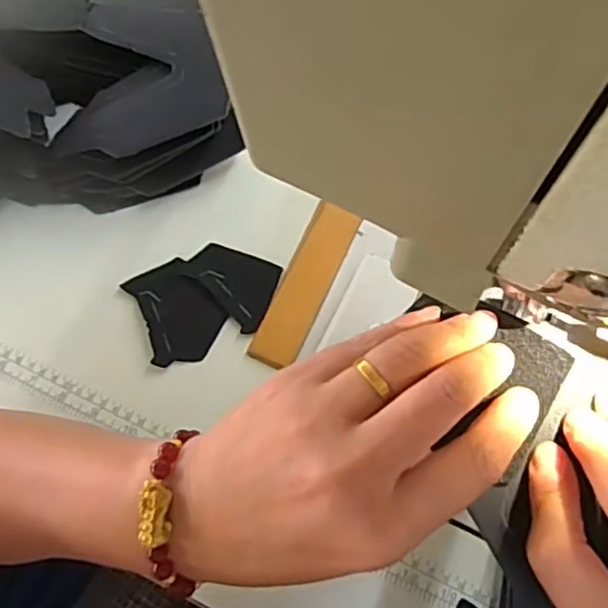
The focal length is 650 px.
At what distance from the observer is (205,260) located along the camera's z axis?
18.92 inches

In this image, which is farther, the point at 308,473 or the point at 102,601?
the point at 102,601

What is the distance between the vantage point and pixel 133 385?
446mm

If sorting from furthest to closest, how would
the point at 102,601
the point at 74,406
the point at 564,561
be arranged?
1. the point at 102,601
2. the point at 74,406
3. the point at 564,561

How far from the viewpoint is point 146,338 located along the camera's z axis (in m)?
0.457

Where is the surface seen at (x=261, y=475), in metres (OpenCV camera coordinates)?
(-0.015, 0.060, 0.226)

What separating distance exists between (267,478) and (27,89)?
35.8 cm

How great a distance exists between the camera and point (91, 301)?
47.0 centimetres

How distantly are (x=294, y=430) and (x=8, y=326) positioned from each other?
0.323 m

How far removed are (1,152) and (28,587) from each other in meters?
0.606

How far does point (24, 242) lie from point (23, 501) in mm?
250

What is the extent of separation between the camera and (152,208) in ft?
1.652

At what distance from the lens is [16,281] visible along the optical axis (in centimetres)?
47.6

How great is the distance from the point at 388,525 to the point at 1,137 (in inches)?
15.34

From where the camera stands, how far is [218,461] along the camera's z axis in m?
0.243

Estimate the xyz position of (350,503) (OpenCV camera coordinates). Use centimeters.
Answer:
(1.5, 6.3, 20.7)

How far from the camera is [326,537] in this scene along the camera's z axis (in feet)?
0.707

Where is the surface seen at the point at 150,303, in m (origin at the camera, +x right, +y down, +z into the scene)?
(-0.110, 0.000, 0.465)

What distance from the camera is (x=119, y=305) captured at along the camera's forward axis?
0.469 m

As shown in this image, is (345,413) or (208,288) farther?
(208,288)

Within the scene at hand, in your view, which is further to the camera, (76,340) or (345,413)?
(76,340)

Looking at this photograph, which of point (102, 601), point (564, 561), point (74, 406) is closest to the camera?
point (564, 561)

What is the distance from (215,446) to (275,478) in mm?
35
